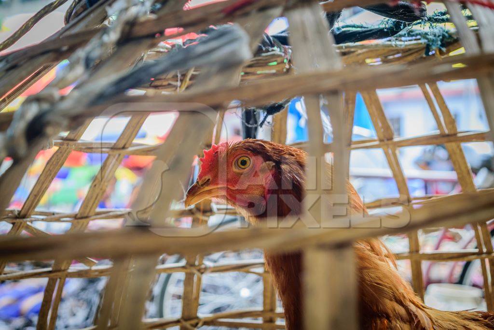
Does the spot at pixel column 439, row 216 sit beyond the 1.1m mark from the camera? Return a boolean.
false
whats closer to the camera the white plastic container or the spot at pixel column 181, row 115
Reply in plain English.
The spot at pixel column 181, row 115.
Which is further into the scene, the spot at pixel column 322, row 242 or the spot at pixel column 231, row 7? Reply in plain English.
My answer is the spot at pixel column 231, row 7.
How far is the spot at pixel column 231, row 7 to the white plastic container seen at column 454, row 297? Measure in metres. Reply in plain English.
Somewhere around 1.859m.
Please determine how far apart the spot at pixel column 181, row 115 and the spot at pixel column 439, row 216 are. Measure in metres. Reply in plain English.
About 0.325m apart.
